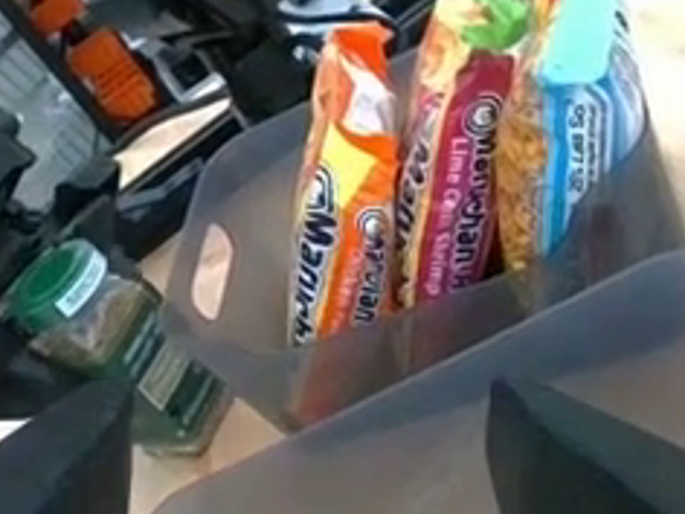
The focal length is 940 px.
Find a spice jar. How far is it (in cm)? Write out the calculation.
Location: (85, 309)
Edges: (33, 266), (215, 428)
Apparent size = √((215 - 33)² + (428 - 266)²) = 244 px
Real size ≈ 11.3 cm
Distance = focal length × real size / apparent size = 940 × 11.3 / 244 = 43.5 cm
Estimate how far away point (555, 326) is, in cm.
25.7
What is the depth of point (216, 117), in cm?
65.3
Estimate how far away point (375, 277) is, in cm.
35.0
